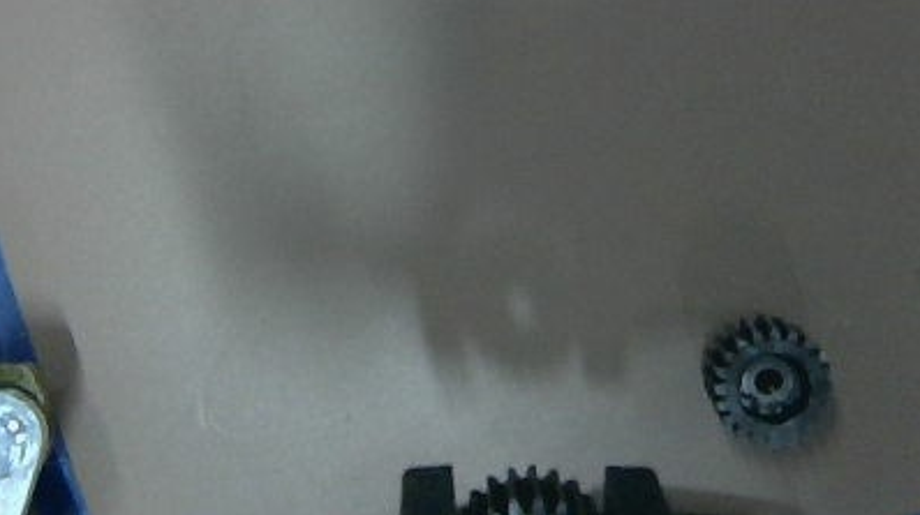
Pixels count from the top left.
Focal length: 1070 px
Prompt: The gear located at (766,372) — how wide is it in reality?
(1) 0.083 metres
(2) 0.022 metres
(3) 0.034 metres
(4) 0.053 metres
Response: 2

Prompt: What distance separates the gear located at (766,372) from the camera?
(1) 0.367 metres
(2) 0.677 metres
(3) 0.108 metres
(4) 0.199 metres
Response: 4

